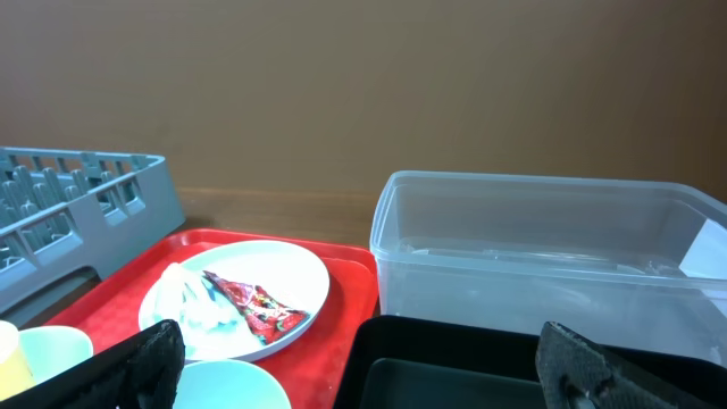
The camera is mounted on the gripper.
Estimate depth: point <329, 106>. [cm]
about 58.9 cm

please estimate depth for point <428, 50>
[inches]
about 20.8 in

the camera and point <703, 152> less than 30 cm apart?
no

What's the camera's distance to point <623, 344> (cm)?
about 29.4 cm

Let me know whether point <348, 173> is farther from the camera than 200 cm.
no

